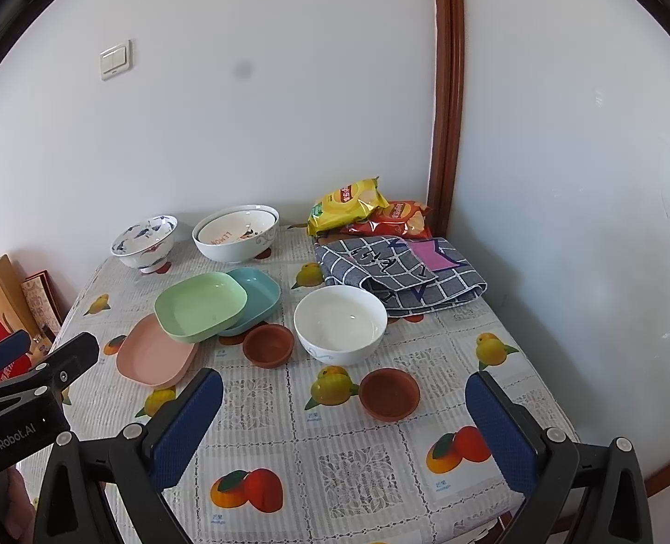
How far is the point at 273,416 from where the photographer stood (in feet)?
1.015

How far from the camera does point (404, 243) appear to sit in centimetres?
53.5

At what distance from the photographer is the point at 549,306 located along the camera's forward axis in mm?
437

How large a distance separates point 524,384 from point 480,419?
1.095 ft

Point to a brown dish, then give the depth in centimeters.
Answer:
(389, 394), 31.2 centimeters

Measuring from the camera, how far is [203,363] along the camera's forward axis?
0.374 meters

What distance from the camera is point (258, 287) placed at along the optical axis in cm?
50.0

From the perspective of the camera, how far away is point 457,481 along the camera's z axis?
23.0 cm

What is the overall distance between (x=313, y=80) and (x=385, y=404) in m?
0.664

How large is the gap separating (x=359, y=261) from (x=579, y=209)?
41.2 cm

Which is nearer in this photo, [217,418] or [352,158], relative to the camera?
[217,418]

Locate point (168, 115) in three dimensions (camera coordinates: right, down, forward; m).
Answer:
(-0.399, -0.379, 0.522)

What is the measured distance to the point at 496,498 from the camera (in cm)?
20.1

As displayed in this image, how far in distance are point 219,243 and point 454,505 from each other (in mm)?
658

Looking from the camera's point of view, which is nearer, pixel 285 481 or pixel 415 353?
pixel 285 481

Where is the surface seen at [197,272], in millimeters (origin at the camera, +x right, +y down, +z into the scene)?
(-293, -2, 561)

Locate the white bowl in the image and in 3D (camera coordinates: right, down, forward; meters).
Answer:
[341, 323], at (0.009, 0.075, 0.409)

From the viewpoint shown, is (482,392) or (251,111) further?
(251,111)

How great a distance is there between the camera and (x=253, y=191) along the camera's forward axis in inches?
26.78
